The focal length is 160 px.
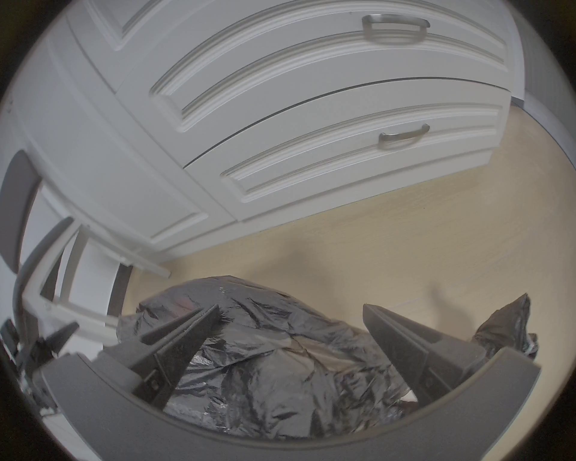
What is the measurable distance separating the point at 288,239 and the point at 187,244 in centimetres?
35.8

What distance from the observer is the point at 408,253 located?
265mm

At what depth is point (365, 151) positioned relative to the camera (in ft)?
0.832

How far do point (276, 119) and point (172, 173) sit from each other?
0.728 feet

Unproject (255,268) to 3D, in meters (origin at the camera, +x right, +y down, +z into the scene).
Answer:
(-0.085, 0.096, 0.391)

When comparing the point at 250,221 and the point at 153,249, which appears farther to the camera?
the point at 153,249

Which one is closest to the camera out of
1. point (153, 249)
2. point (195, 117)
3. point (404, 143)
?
point (195, 117)

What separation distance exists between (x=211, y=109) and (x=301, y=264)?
335 millimetres

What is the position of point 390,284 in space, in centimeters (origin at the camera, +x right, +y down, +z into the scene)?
(19.4, 10.1, 25.4)

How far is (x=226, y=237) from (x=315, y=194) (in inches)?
11.72

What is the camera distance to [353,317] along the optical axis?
25.2 cm

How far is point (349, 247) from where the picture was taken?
325mm

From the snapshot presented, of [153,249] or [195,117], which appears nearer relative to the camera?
[195,117]

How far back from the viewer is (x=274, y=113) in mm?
194

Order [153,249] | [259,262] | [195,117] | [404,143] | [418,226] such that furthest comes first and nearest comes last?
[153,249] → [259,262] → [418,226] → [404,143] → [195,117]

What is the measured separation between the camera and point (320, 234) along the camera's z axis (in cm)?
36.8

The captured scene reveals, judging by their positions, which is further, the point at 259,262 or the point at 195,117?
the point at 259,262

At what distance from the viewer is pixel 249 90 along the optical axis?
161 mm

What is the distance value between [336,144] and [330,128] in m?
0.030

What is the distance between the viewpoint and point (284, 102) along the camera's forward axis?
0.180 metres

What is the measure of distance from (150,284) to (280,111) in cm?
85.0

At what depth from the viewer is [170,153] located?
0.218m

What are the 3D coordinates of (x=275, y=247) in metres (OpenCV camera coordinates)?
(-0.033, 0.044, 0.399)
